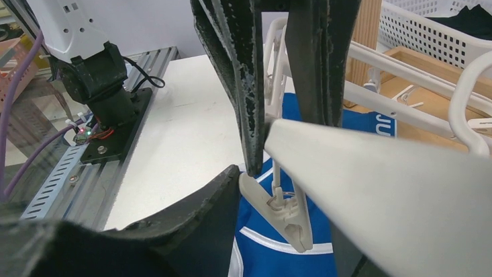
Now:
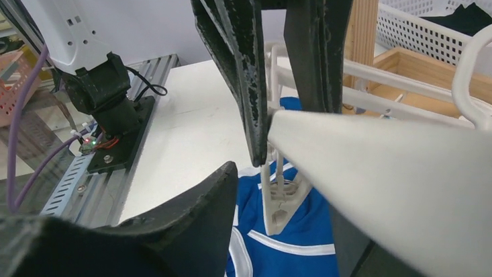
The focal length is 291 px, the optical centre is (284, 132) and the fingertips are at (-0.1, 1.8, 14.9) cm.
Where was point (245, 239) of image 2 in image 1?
[237, 235]
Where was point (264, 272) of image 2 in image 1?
[255, 270]
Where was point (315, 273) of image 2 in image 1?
[308, 273]
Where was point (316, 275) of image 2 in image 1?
[309, 275]
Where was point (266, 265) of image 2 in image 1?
[257, 262]
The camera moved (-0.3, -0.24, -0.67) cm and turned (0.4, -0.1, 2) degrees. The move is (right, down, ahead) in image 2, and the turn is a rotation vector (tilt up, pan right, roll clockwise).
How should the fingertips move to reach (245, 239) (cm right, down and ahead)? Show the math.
Same point in image 1: (237, 235)
Lens distortion: small
Corrected for the turn = (237, 235) rotated by (-0.4, 0.1, -2) degrees = (241, 239)
Disparity in x = 241 - 245 = -4 px, too small to triangulate
Depth by eye ≈ 31.8 cm
Right of the camera = (x - centre x) * depth / focal length = (245 - 284) * 31.8 / 291 = -4.3 cm
Down from the camera = (y - centre y) * depth / focal length = (239 - 132) * 31.8 / 291 = 11.7 cm
Offset = (right, down, depth) - fingertips = (-4.3, 11.7, 31.8) - (-0.1, 1.8, 14.9) = (-4.2, 9.9, 16.9) cm
Between the fingers? no
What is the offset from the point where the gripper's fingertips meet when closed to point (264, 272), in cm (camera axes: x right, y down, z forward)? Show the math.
Same point in image 1: (255, 270)
Lens distortion: small
Corrected for the turn = (255, 270) rotated by (-0.4, 0.1, -2) degrees = (260, 273)
Disparity in x = 260 - 264 = -4 px, too small to triangulate
Depth by eye ≈ 28.8 cm
Right of the camera ≈ -1.9 cm
Down from the camera ≈ 14.0 cm
Offset = (right, down, depth) - fingertips = (-1.9, 14.0, 28.8) - (-0.1, 1.8, 14.9) = (-1.8, 12.2, 13.9) cm
Between the fingers? no
